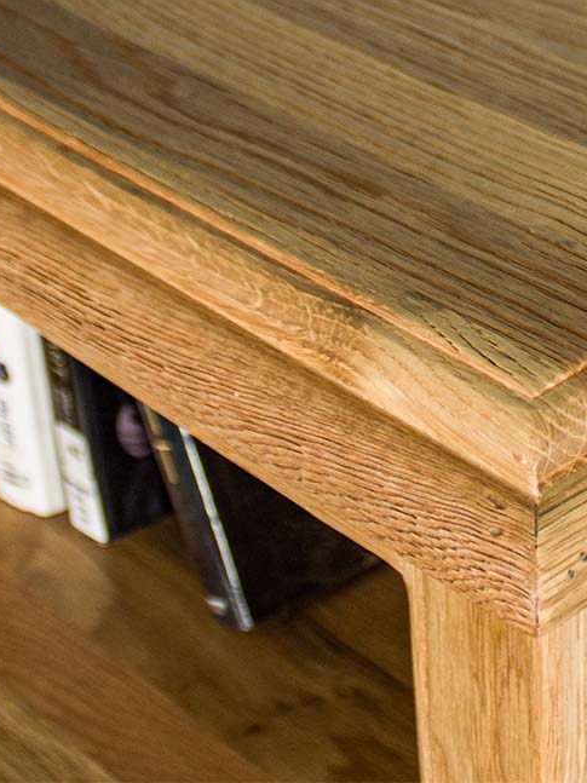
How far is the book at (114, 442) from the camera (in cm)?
139.4
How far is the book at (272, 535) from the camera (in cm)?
132.2
